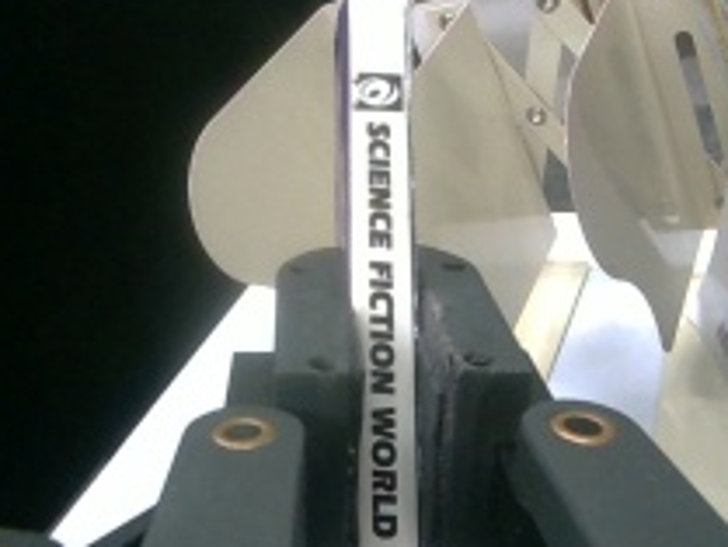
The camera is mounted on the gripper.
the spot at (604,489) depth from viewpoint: 64 millimetres
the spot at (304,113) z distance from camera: 357 millimetres
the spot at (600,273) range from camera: 398 millimetres
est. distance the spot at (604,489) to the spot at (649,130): 279 millimetres
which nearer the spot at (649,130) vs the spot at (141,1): the spot at (649,130)
